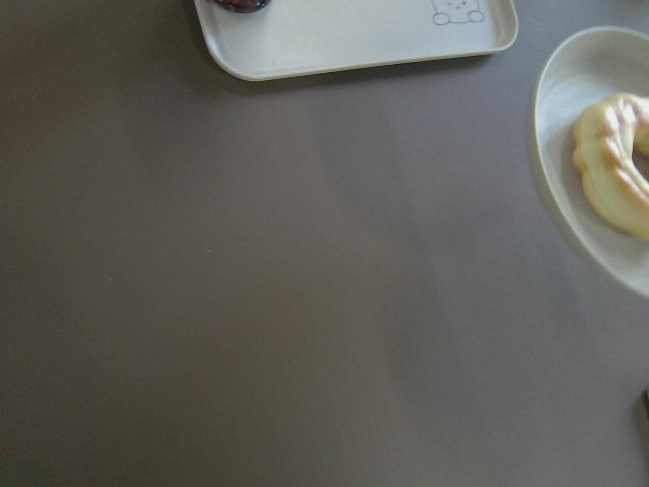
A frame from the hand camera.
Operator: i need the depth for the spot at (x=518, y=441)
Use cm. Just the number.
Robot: 42.1
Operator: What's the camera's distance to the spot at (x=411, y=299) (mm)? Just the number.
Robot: 400
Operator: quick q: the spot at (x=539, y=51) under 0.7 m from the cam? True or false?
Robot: True.
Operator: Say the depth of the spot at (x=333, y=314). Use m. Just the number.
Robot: 0.373
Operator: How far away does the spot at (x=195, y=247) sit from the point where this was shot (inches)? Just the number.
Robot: 13.5
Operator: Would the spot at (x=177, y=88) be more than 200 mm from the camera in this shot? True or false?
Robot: True.
